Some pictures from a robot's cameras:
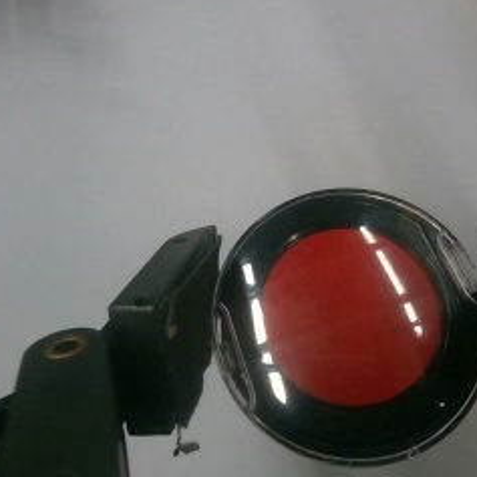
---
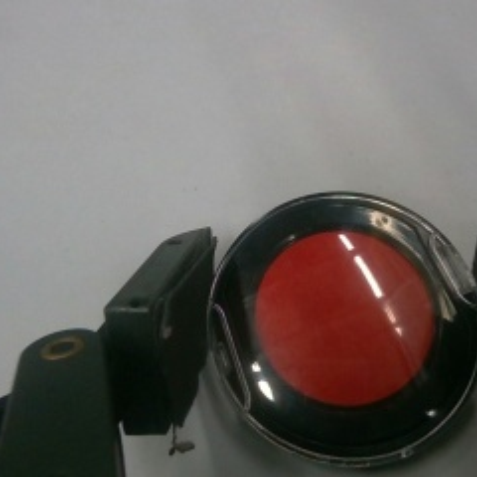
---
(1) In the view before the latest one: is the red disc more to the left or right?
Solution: right
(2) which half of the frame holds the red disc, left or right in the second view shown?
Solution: right
